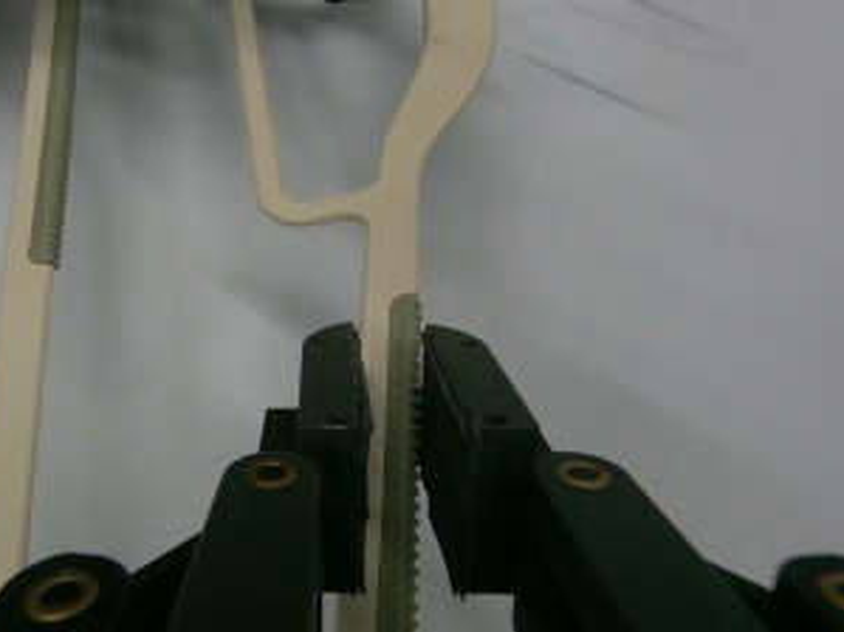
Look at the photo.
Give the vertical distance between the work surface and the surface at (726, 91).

0.0 cm.

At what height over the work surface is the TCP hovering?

4.1 cm.

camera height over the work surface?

14.6 cm.

